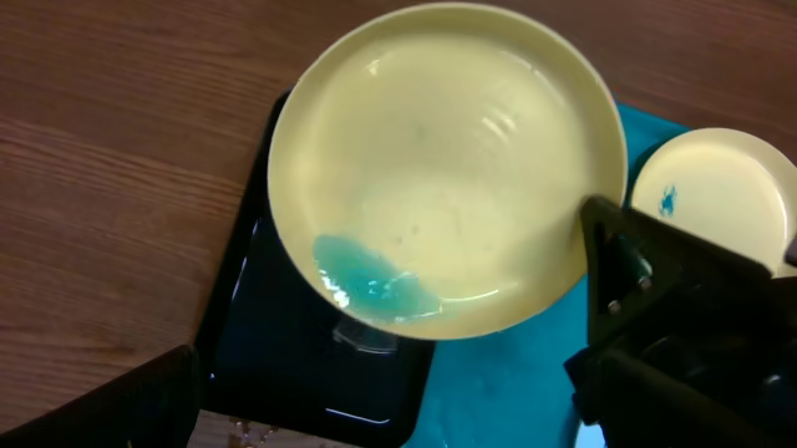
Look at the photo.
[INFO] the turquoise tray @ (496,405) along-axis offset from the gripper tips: 0.190 meters
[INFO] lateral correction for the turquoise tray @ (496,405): right
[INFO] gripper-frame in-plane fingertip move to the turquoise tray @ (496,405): 0.089 meters to the right; 0.241 meters down
